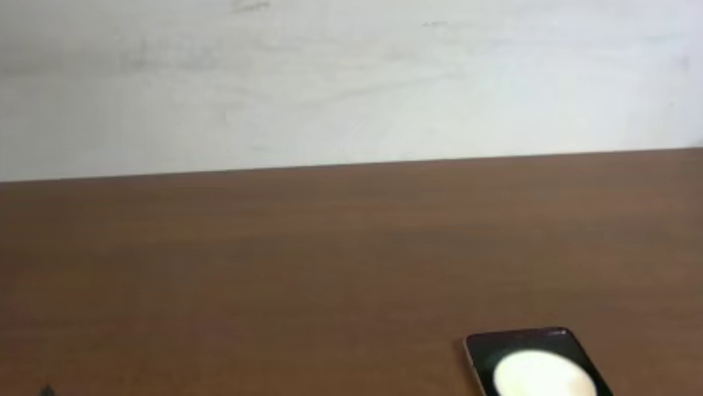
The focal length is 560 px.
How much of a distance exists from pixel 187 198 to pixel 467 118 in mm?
310

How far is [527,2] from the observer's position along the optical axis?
0.573 meters

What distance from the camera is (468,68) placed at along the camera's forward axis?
1.960ft

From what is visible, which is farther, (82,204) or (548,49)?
(548,49)

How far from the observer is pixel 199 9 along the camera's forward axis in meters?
0.554

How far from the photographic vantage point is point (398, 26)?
575 millimetres

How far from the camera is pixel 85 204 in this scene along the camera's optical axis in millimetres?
557

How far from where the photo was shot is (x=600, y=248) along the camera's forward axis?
46.8 cm

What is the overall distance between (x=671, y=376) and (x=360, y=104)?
0.388 metres

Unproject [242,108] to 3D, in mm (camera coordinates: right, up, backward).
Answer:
(-115, 94, -599)

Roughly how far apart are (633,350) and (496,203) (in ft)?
0.698

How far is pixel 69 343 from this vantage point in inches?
14.57

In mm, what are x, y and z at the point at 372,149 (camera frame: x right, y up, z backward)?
(23, 53, -630)

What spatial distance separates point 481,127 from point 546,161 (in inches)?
3.26

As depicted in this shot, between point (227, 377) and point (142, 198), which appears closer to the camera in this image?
point (227, 377)

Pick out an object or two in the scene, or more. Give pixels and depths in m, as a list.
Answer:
- pale wall [337,30]: 0.572 m

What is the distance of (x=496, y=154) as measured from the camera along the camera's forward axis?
25.36 inches
